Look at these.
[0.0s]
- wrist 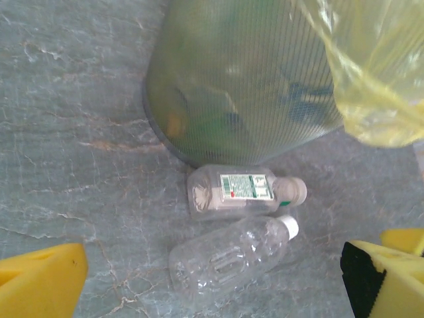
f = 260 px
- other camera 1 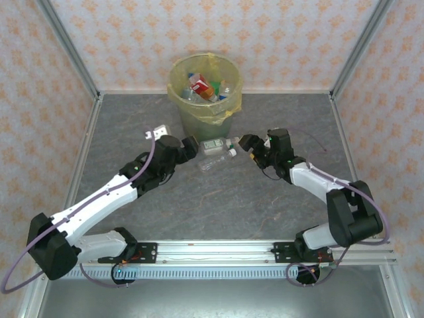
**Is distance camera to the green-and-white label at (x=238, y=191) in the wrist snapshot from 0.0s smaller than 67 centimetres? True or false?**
true

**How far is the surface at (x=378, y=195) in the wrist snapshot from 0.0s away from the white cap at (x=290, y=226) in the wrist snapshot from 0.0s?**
Looks like 31.8 centimetres.

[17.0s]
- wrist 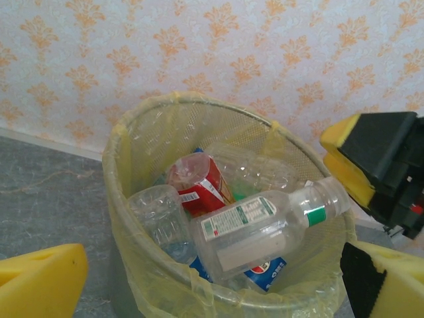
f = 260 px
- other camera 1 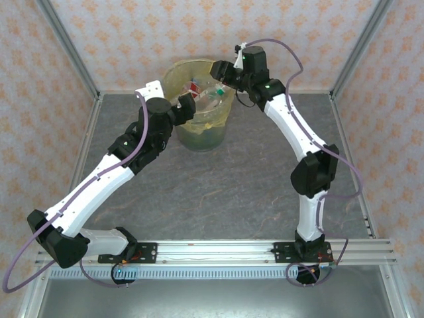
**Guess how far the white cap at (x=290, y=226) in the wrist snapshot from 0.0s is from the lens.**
It's about 31.8 centimetres away.

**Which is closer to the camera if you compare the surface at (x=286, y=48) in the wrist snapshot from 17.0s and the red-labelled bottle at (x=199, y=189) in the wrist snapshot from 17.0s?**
The closer one is the red-labelled bottle at (x=199, y=189) in the wrist snapshot from 17.0s.

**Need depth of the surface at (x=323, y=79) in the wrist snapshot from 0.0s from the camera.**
Around 17.3 centimetres.

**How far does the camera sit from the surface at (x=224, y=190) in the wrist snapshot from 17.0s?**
Maybe 31.9 centimetres.

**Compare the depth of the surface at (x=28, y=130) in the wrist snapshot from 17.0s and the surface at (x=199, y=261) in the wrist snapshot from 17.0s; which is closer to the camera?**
The surface at (x=199, y=261) in the wrist snapshot from 17.0s sits closer.

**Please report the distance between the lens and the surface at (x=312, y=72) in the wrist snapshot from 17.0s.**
Roughly 48.6 centimetres.

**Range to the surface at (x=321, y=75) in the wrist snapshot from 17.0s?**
Depth: 49.1 centimetres.

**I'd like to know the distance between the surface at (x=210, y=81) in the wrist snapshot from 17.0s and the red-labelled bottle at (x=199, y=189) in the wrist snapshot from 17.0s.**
That's roughly 27.3 centimetres.

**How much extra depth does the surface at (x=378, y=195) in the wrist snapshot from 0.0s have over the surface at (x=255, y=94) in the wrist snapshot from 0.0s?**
31.2 centimetres.

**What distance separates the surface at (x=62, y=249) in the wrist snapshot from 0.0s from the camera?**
The surface at (x=62, y=249) in the wrist snapshot from 0.0s sits about 8.5 centimetres away.

